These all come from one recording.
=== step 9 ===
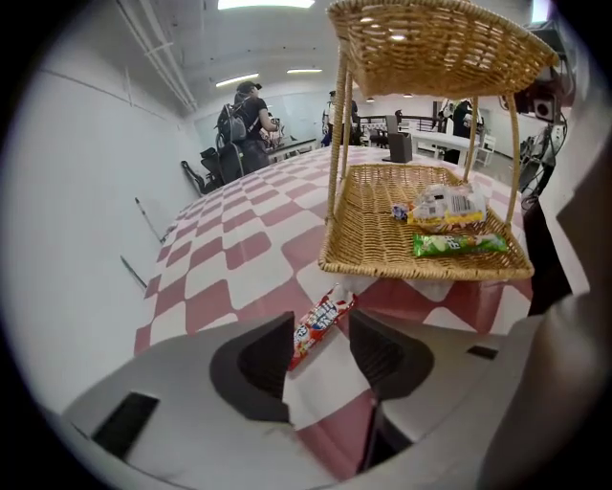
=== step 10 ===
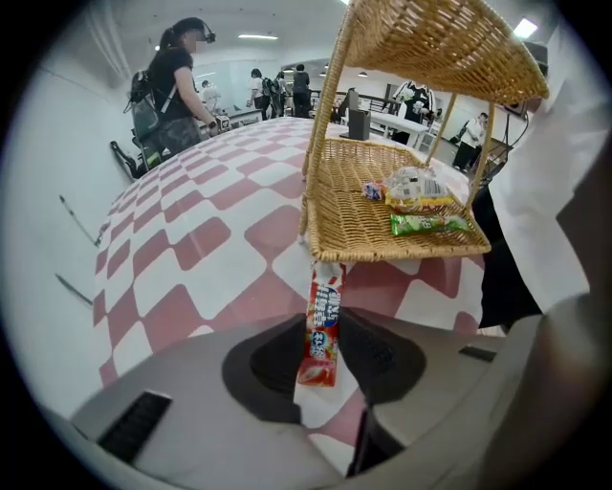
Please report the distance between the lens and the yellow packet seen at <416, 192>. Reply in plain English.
The estimated depth of the yellow packet seen at <416, 192> from the camera is 145 millimetres.
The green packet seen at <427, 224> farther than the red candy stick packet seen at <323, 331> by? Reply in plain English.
Behind the red candy stick packet seen at <323, 331>, at a greater camera distance, sits the green packet seen at <427, 224>, by 38 millimetres.
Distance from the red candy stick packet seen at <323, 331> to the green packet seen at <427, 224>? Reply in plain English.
From the green packet seen at <427, 224> to the red candy stick packet seen at <323, 331> it is 154 millimetres.
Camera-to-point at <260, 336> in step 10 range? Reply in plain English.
Measured from the camera, the point at <260, 336> in step 10 is 64 millimetres away.
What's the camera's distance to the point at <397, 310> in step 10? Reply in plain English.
Along the camera's viewing axis, the point at <397, 310> in step 10 is 126 millimetres out.
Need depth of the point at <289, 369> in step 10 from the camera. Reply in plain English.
The depth at the point at <289, 369> in step 10 is 74 millimetres.
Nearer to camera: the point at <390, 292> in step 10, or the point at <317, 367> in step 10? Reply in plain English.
The nearer to the camera, of the point at <390, 292> in step 10 and the point at <317, 367> in step 10, is the point at <317, 367> in step 10.
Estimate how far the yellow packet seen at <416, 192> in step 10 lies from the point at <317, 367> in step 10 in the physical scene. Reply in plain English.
The vector from the point at <317, 367> in step 10 to the yellow packet seen at <416, 192> in step 10 has a length of 203 millimetres.
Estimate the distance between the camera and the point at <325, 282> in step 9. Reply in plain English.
Judging by eye, the point at <325, 282> in step 9 is 163 millimetres from the camera.
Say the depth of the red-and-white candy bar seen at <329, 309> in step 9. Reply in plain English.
From the lens, the red-and-white candy bar seen at <329, 309> in step 9 is about 127 millimetres away.
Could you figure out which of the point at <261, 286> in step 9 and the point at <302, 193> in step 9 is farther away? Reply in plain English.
In terms of distance to the camera, between the point at <261, 286> in step 9 and the point at <302, 193> in step 9 the larger belongs to the point at <302, 193> in step 9.
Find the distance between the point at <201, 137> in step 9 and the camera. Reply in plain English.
The camera sees the point at <201, 137> in step 9 at a depth of 2803 millimetres.
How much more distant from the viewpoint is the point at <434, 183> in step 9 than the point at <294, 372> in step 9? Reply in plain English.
Taking the point at <294, 372> in step 9 as the reference, the point at <434, 183> in step 9 is farther away by 128 millimetres.
